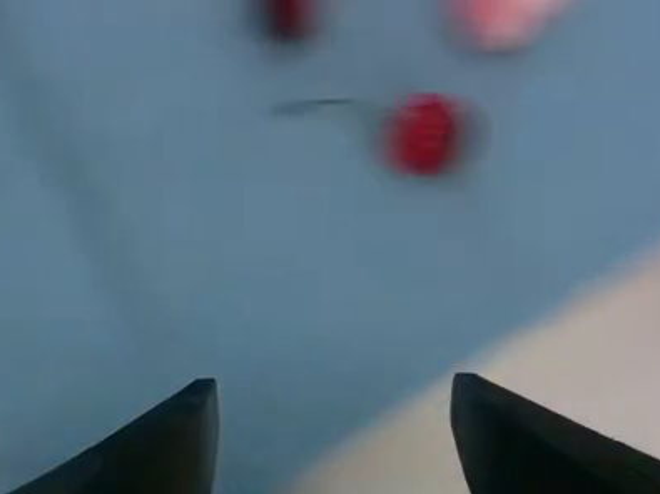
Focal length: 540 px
Lateral offset, tool tip to the red toy fruit seen at 428,119?
1: right by 3 cm
2: left by 3 cm
Answer: 1
gripper pushed 5 cm where it points... still short of the red toy fruit seen at 428,119?
1: No
2: Yes
Answer: 2
Along the gripper frame's vertical axis, how far is the red toy fruit seen at 428,119 from where the gripper points?
1: down by 5 cm
2: up by 5 cm
Answer: 2
